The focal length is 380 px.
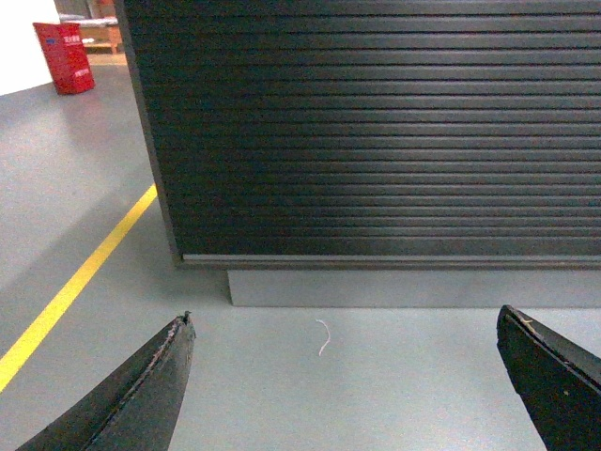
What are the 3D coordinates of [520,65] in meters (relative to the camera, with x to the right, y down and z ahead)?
(0.336, -0.266, 0.594)

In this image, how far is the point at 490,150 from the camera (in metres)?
0.655

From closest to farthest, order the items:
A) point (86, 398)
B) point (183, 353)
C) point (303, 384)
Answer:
point (86, 398) < point (183, 353) < point (303, 384)

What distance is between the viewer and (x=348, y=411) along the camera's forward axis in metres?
0.675

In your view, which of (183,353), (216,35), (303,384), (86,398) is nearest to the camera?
(86,398)

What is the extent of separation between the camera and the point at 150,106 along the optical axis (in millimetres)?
628

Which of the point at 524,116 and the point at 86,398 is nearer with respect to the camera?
the point at 86,398

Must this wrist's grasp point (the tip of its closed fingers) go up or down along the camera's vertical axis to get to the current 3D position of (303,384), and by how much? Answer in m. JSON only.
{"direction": "down", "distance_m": 0.270}

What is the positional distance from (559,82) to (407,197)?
30.1cm

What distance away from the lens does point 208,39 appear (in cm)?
58.4

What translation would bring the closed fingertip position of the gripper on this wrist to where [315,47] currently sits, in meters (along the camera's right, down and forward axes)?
(0.002, -0.313, 0.488)

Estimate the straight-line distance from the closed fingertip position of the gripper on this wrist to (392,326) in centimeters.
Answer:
76.5

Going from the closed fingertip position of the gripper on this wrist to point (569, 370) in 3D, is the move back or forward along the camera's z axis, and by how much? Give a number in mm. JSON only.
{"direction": "back", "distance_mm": 26}

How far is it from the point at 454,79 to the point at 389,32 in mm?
129

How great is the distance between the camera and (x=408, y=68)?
1.948 feet

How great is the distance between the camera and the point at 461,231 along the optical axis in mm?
739

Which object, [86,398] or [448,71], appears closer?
[86,398]

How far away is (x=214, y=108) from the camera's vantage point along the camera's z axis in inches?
24.93

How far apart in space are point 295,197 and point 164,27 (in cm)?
34.2

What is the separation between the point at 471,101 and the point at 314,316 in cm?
53.7

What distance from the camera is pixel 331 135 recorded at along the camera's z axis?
2.130 feet

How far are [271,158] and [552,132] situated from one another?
48.4 centimetres

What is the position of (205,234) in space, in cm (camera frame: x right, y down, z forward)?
(-21.1, 0.3, 76.4)

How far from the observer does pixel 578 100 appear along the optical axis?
0.615m

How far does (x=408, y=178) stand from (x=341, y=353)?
37.4cm

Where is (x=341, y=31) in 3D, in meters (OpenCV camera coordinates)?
(0.050, -0.312, 0.581)

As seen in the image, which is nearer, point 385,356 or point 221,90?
point 221,90
